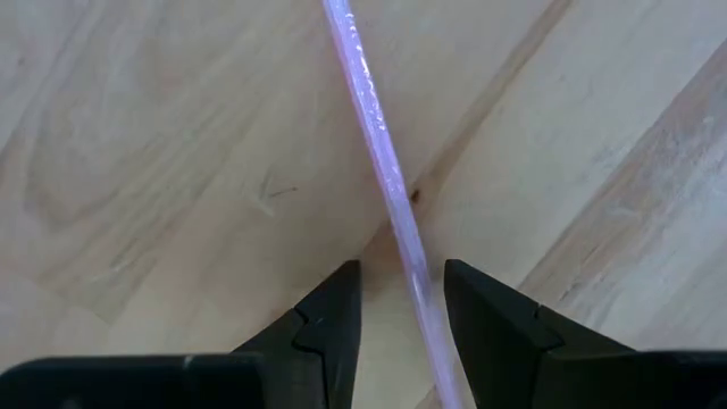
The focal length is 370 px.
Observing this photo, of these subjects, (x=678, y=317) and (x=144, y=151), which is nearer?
(x=144, y=151)

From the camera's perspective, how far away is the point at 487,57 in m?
0.086

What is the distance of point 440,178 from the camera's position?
9.2 centimetres

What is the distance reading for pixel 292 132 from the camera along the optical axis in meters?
0.087

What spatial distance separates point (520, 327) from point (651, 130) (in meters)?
0.067

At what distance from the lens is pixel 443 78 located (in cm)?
8.7

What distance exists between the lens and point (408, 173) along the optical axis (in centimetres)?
9.2

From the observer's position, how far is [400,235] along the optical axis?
0.095 m

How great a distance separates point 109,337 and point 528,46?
130mm

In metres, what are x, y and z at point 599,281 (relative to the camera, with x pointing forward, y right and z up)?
(0.103, 0.066, -0.020)

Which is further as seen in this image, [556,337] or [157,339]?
[157,339]

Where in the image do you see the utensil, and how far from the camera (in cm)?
(369,102), 8.7 cm

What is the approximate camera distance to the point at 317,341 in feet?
0.202

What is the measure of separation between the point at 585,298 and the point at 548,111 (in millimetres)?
54

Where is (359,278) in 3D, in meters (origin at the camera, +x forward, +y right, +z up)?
(0.093, -0.002, -0.018)

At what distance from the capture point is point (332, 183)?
3.58 inches

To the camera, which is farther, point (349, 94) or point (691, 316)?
point (691, 316)
